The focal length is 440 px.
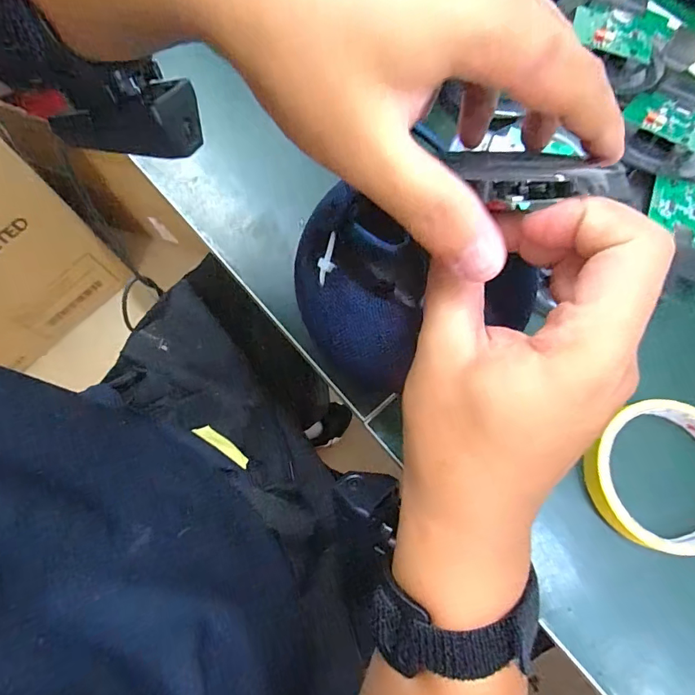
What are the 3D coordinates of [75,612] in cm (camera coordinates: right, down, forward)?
(-14.3, 14.0, 22.9)

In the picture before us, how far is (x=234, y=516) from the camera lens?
364 mm

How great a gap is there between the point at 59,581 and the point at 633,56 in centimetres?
50.8

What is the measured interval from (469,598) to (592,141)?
7.30 inches

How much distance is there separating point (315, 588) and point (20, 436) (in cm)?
24.5

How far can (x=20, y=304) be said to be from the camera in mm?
952

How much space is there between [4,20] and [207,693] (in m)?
0.33

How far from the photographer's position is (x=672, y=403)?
27.0cm

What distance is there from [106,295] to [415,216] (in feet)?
3.78

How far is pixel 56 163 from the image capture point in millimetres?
947

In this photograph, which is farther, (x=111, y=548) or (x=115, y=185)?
(x=115, y=185)

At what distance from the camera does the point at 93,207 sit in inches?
41.00

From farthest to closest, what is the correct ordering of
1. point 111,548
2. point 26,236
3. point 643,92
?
point 26,236
point 643,92
point 111,548

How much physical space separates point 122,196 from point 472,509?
1100 mm

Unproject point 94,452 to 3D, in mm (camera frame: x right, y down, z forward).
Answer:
(-167, 70, 289)

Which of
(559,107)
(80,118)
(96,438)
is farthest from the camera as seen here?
(96,438)

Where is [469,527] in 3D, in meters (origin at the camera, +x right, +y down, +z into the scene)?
(0.047, 0.069, 0.167)

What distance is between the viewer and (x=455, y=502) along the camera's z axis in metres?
0.17

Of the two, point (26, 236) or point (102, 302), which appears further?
point (102, 302)

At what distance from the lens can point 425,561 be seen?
17.5 centimetres

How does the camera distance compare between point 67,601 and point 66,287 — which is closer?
point 67,601

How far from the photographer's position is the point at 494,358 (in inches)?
6.21

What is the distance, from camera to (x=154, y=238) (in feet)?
3.75
